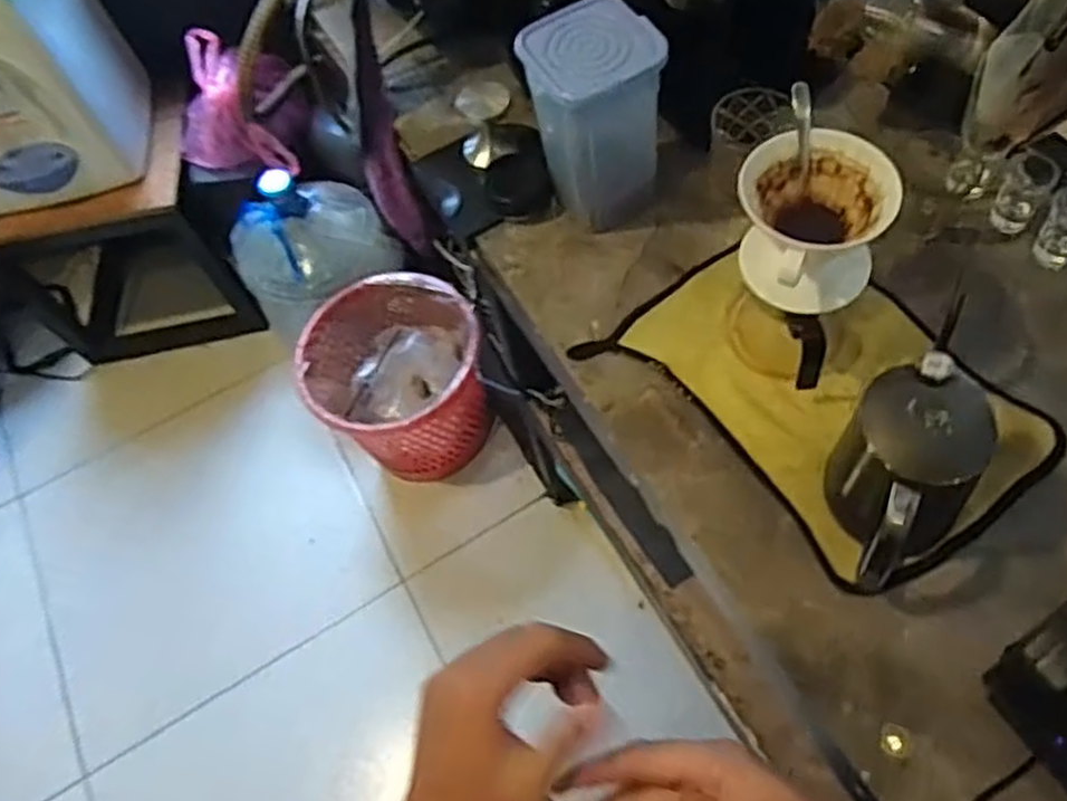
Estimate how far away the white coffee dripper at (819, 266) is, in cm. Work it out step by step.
Opposite edges: (819, 128), (819, 315)
Physical span: about 14.7 cm
Span in the image = 315 - 128 = 187 px
Focal length: about 840 px
Distance from the camera = focal length * physical span / span in the image = 840 * 14.7 / 187 = 66.0 cm
